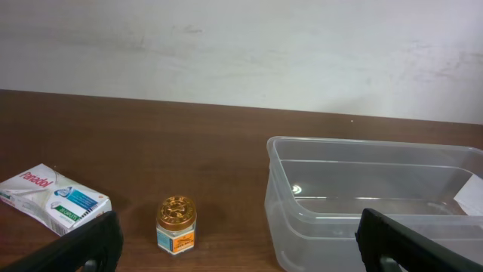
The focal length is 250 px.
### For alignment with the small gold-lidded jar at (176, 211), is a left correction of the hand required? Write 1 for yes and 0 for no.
1

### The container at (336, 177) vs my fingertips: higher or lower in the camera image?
higher

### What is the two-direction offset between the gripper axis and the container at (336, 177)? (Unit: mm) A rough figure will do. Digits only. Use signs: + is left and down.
[-134, 133]

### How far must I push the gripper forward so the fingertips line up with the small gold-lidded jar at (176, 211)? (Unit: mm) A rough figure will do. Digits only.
118

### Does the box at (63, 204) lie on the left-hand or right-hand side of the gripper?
left

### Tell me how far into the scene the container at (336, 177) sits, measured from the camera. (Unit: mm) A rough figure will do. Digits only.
349

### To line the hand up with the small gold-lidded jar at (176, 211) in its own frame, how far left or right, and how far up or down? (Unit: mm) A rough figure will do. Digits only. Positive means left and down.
[66, 105]

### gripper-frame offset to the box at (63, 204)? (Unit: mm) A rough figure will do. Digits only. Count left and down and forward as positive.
[191, 106, 129]

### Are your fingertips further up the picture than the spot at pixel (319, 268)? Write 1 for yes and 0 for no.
1

